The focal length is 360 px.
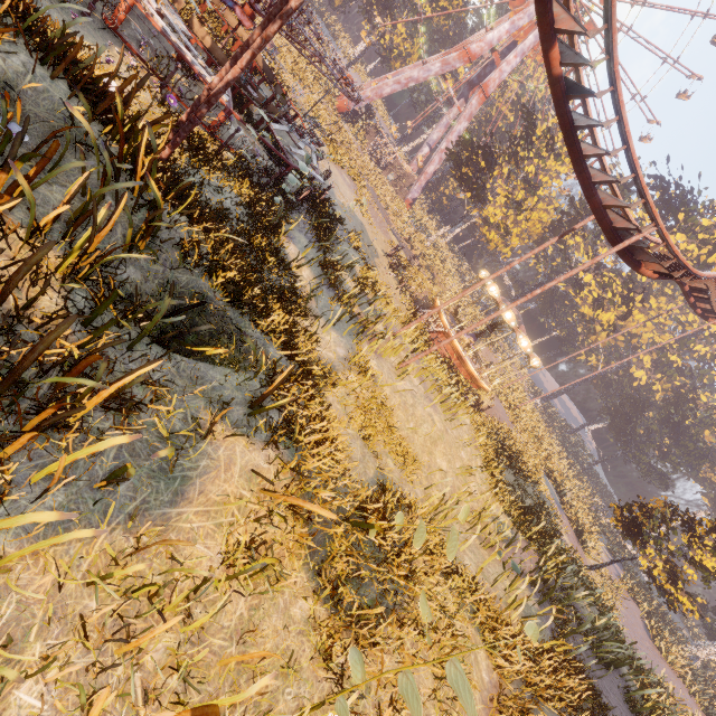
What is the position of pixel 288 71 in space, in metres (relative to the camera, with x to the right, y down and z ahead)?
(-5.81, -23.86, 29.77)

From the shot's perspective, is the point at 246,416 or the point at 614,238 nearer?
the point at 246,416

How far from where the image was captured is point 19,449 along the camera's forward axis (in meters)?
3.04

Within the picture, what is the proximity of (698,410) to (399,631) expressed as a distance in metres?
67.8

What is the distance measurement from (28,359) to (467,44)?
5613 centimetres

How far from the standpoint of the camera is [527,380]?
7469 cm

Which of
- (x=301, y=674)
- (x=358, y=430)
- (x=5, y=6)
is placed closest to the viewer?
(x=301, y=674)

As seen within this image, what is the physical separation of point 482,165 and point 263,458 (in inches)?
1640

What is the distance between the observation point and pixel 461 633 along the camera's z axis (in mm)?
6145

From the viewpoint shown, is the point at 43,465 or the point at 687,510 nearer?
the point at 43,465

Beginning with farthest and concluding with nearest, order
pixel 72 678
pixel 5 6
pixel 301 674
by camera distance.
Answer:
pixel 5 6
pixel 301 674
pixel 72 678

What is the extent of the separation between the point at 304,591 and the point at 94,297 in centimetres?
457

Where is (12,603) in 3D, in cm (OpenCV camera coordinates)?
(-246, 175, 256)

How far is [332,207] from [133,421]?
678 inches

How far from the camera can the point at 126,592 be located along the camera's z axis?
10.0 feet

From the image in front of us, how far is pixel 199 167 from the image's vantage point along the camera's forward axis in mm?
9922

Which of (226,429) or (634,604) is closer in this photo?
(226,429)

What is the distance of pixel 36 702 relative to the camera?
7.90 feet

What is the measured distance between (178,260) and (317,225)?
11127mm

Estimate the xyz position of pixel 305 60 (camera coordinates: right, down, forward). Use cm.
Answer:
(-538, -3070, 3700)

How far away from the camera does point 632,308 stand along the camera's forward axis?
42.6 metres

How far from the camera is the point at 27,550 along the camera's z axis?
2422mm

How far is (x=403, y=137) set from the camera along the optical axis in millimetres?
78875
